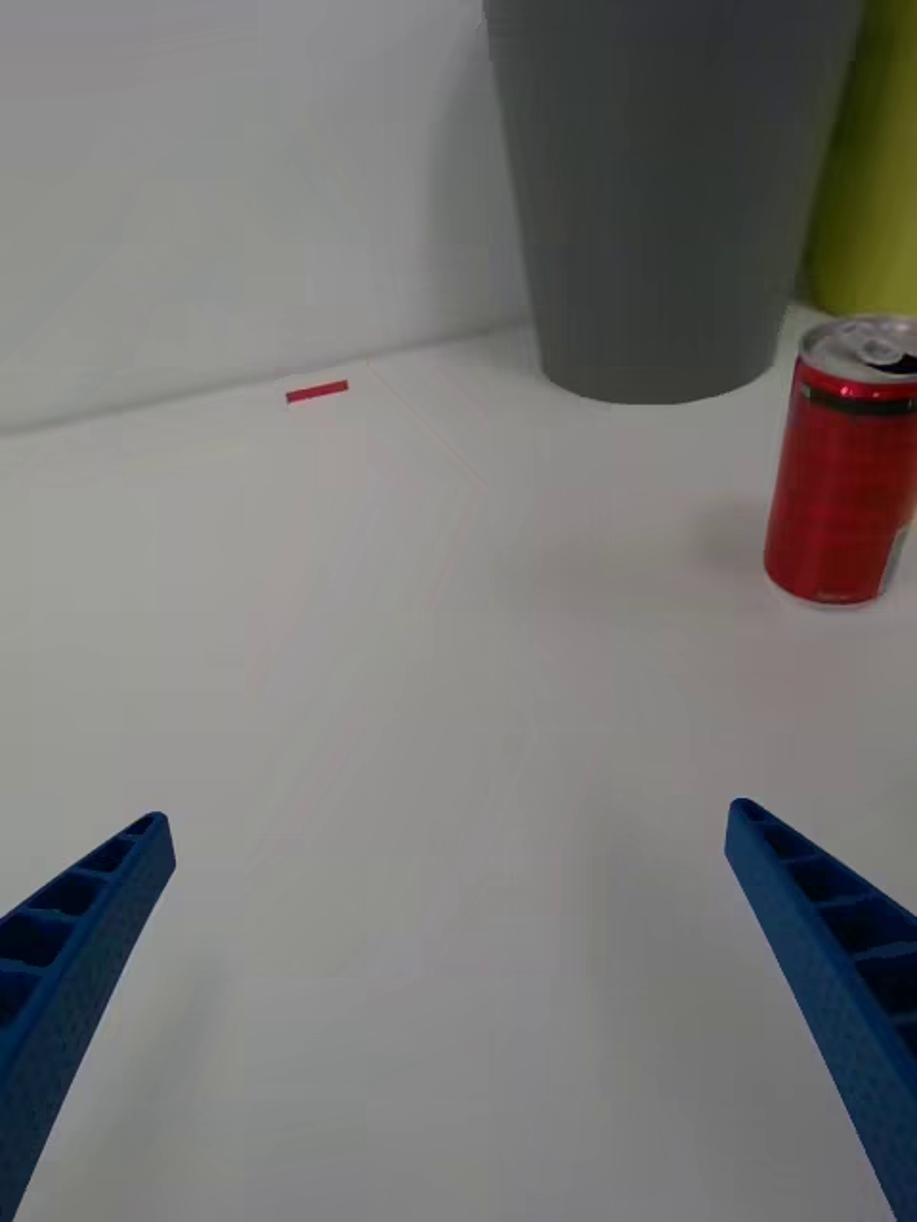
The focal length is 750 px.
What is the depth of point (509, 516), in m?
0.387
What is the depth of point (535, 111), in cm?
37.9
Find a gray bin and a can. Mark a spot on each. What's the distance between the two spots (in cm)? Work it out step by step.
Gray bin: at (661, 191), depth ~ 37.4 cm
Can: at (841, 470), depth ~ 26.6 cm
Difference in the image plane ~ 16.5 cm
Depth difference = 37.4 - 26.6 = 10.8 cm
Distance = sqrt(difference in the image plane**2 + depth difference**2) = sqrt(16.5**2 + 10.8**2) = 19.7 cm
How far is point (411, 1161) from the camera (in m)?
0.169
